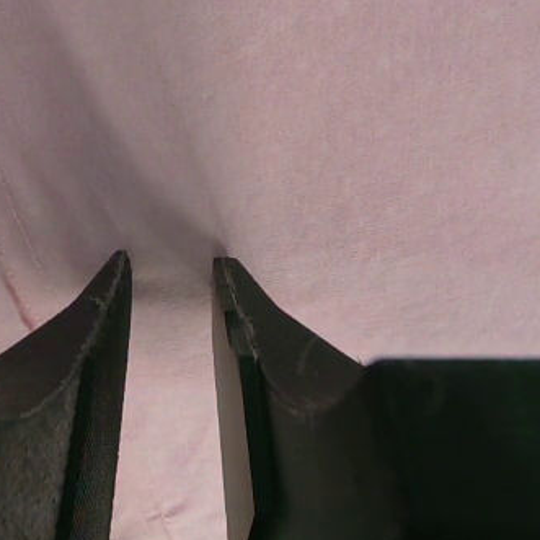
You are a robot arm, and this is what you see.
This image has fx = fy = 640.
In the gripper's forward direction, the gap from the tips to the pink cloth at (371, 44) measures 2 centimeters.
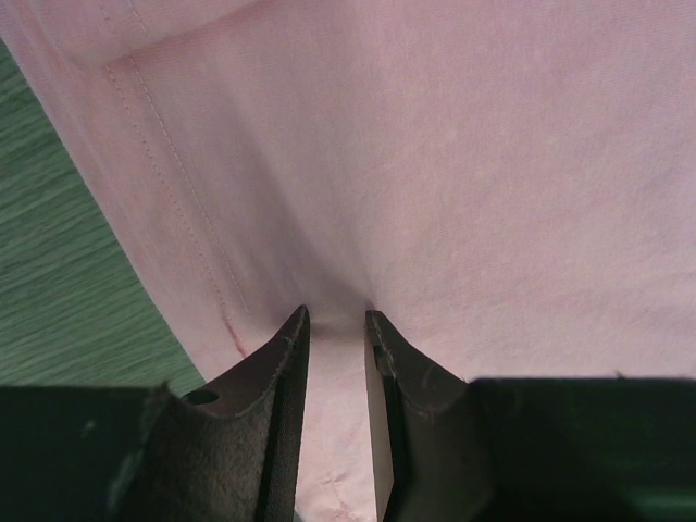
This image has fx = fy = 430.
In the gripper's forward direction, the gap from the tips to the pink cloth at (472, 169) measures 2 centimeters.
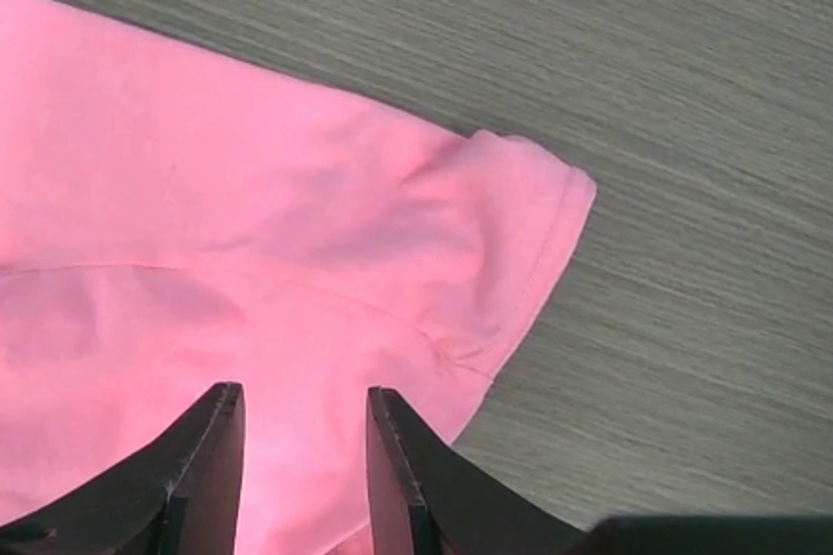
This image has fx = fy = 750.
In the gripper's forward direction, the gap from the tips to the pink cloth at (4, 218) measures 14 centimeters.
